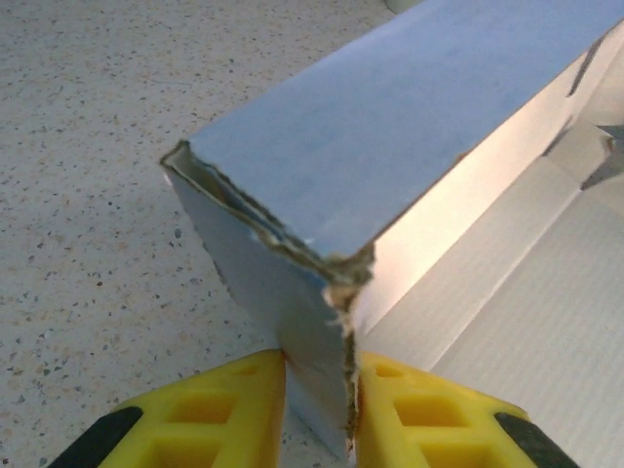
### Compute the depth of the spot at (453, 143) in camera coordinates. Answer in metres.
0.064

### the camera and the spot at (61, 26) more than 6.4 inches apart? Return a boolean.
True

